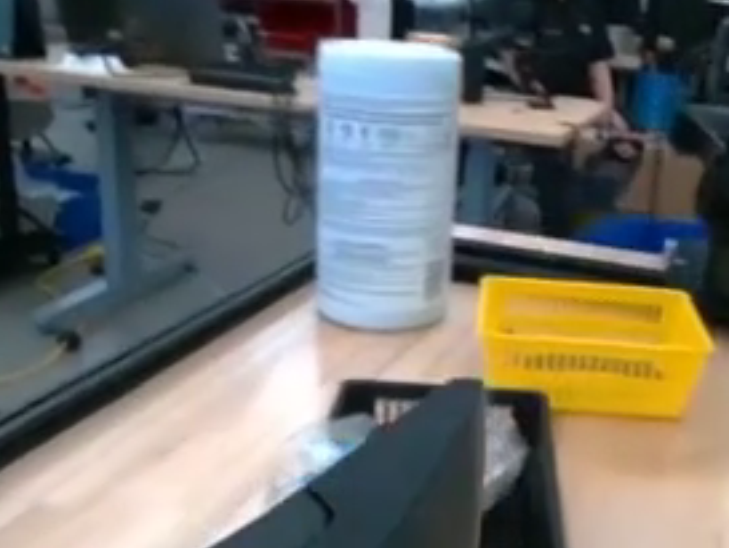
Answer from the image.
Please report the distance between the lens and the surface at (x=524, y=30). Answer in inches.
97.3
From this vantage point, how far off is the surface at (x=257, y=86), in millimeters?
2278
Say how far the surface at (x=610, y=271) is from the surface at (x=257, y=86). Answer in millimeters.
1620
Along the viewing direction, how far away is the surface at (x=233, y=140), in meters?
4.835
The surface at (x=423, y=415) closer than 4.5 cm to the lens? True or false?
false
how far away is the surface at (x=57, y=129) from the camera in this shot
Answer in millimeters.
3686
